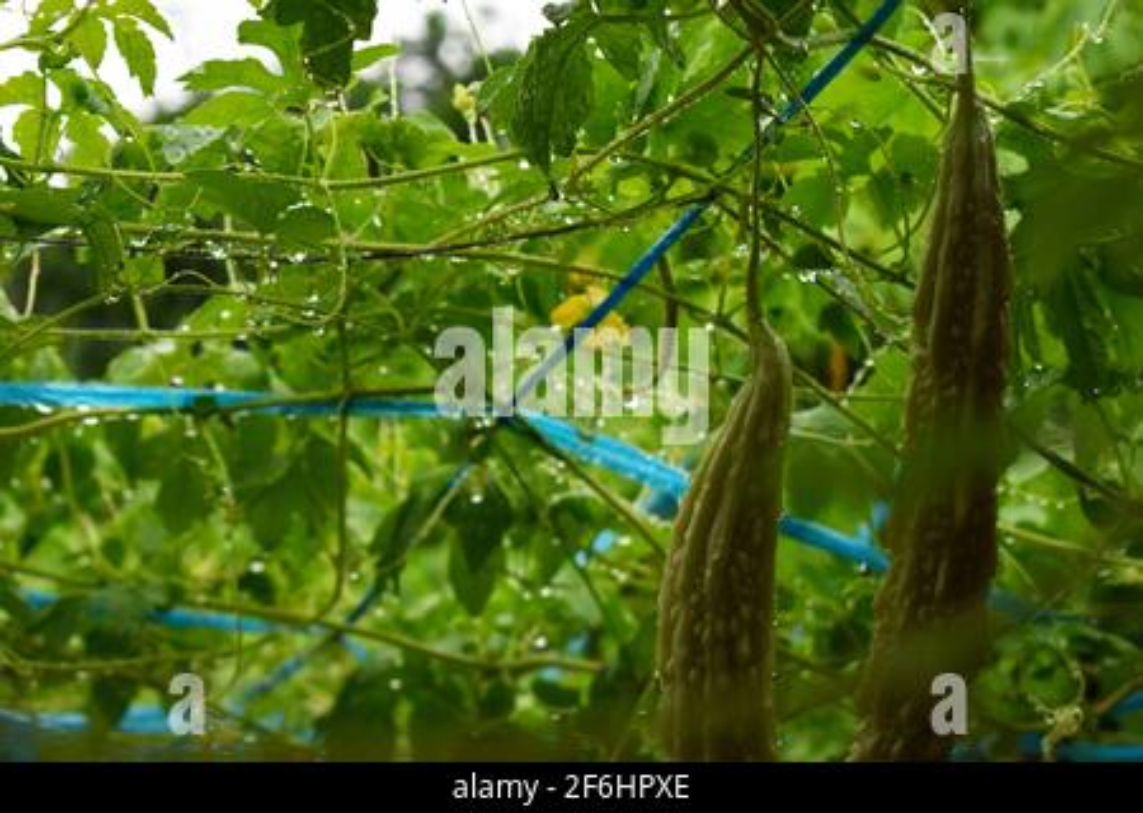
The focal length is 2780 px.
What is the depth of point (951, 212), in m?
0.89
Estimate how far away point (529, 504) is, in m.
1.71
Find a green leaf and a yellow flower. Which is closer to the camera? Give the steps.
Green leaf: pixel (552, 95), depth ≈ 107.4 cm
Yellow flower: pixel (582, 311), depth ≈ 145.5 cm
Comparison: 107.4 < 145.5
Closer to the camera: green leaf
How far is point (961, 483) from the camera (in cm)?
86.6
